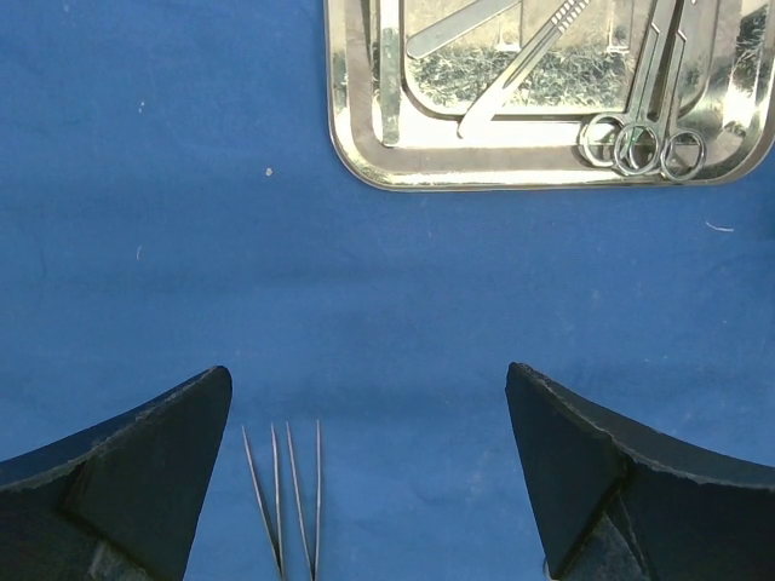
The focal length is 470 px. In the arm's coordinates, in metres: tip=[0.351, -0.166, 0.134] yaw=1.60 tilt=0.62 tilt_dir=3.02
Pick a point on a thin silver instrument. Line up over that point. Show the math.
Thin silver instrument: at (539, 45)
Spot straight below the gripper: (355, 293)
Error right in the image ≈ 0.094 m
Error up in the image ≈ 0.128 m
Image right, in the arm's axes = (cos(yaw), sin(yaw)) = (cos(1.60), sin(1.60)) = (-0.029, 1.000)
Image up, in the arm's axes = (-sin(yaw), cos(yaw)) = (-1.000, -0.029)
Move = error right × image right + error up × image up = 0.094 × (-0.029, 1.000) + 0.128 × (-1.000, -0.029) = (-0.131, 0.090) m
New position = tip + move = (0.351, -0.166) + (-0.131, 0.090) = (0.220, -0.076) m
Distance to move = √((-0.131)² + 0.090²) = 0.159 m
Already lined up (within 0.02 m)? 0.159 ≥ 0.02, so no
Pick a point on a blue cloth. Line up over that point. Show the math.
Blue cloth: at (369, 311)
Spot straight below the gripper: (355, 293)
Error right in the image ≈ 0.008 m
Error up in the image ≈ -0.010 m
Image right, in the arm's axes = (cos(yaw), sin(yaw)) = (cos(1.60), sin(1.60)) = (-0.029, 1.000)
Image up, in the arm's axes = (-sin(yaw), cos(yaw)) = (-1.000, -0.029)
Move = error right × image right + error up × image up = 0.008 × (-0.029, 1.000) + (-0.010) × (-1.000, -0.029) = (0.010, 0.008) m
New position = tip + move = (0.351, -0.166) + (0.010, 0.008) = (0.361, -0.158) m
Distance to move = √(0.010² + 0.008²) = 0.013 m
Already lined up (within 0.02 m)? 0.013 < 0.02, so yes
